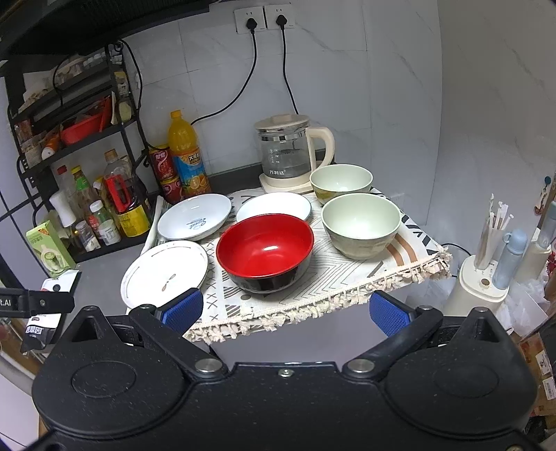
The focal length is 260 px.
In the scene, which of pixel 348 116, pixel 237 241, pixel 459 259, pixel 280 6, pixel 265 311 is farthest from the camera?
pixel 459 259

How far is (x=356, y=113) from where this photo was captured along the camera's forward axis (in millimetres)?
829

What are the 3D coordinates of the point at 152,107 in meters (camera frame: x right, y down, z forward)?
(-0.395, -0.360, 0.637)

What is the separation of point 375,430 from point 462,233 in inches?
49.26

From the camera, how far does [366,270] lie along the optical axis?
1.507ft

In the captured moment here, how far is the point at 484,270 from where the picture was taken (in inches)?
27.01

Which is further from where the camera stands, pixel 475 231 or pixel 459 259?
pixel 459 259

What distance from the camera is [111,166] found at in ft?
1.742

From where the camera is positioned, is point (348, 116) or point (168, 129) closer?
point (168, 129)

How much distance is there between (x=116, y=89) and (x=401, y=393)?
2.352 ft

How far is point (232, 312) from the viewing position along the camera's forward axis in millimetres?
421

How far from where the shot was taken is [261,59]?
0.650 meters

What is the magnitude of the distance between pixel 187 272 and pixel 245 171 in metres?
0.424

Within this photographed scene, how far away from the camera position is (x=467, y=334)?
64 mm

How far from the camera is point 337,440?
0.035 m

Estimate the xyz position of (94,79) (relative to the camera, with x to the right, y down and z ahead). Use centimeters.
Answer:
(-54.6, -42.6, 49.5)

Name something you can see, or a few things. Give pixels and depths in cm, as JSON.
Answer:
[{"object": "small white plate", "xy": [275, 205], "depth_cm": 65.5}, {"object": "flower-print white plate", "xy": [164, 270], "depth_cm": 51.6}, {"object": "utensil holder", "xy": [487, 274], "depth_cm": 66.7}, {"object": "red-and-black bowl", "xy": [265, 252], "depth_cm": 50.3}, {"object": "orange juice bottle", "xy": [186, 153], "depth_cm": 66.3}, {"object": "patterned cloth", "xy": [348, 274], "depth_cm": 45.7}]

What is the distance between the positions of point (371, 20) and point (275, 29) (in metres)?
0.350
